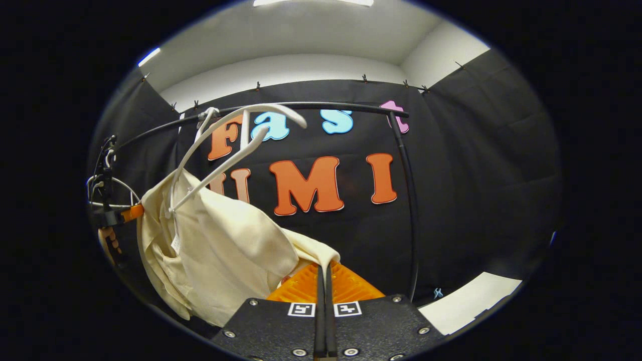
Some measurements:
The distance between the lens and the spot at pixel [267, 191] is 33.0 in.
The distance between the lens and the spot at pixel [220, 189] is 33.4 in.
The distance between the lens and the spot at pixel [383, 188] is 32.3 in.
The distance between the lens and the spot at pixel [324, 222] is 31.9 in.
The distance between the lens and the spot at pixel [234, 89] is 39.8 in.
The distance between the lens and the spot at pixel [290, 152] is 34.1 in.
